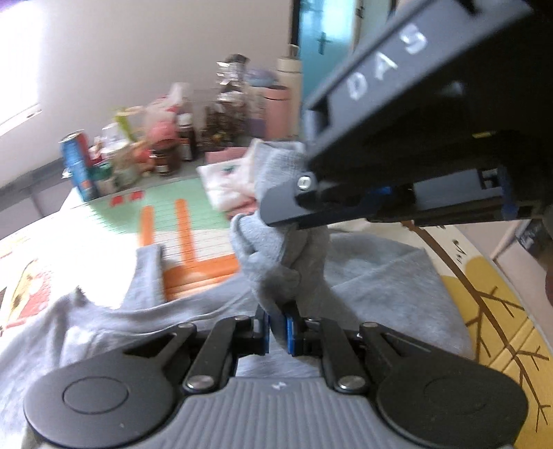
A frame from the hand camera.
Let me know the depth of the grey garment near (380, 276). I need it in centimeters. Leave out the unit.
31.4

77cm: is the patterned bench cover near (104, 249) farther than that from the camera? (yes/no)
no

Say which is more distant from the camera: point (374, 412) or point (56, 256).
point (56, 256)

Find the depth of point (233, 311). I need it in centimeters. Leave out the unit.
29.5

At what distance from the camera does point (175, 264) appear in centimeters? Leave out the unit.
37.6

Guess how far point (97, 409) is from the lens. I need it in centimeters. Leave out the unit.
4.0

